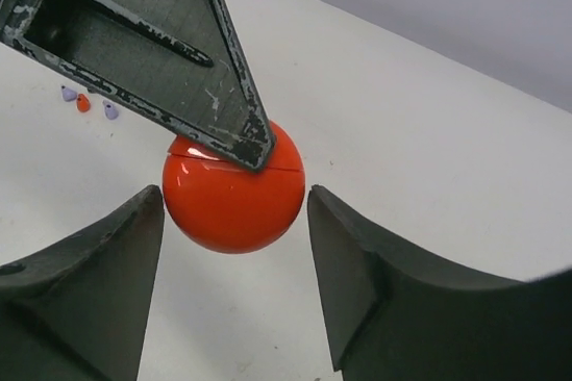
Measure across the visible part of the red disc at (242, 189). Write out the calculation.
Real size: about 4.8 cm
Opposite edges: (164, 201), (304, 181)
Size in pixels = sqrt((304 - 164)^2 + (201 - 181)^2) = 141 px
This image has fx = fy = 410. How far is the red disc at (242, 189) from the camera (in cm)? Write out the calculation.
Depth = focal length * real size / size in pixels = 410 * 4.8 / 141 = 14.0 cm
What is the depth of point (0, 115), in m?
0.45
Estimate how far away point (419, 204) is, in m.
0.39
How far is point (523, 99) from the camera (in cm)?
51.8
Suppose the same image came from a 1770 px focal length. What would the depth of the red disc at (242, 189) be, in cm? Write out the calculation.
Depth = focal length * real size / size in pixels = 1770 * 4.8 / 141 = 60.3 cm
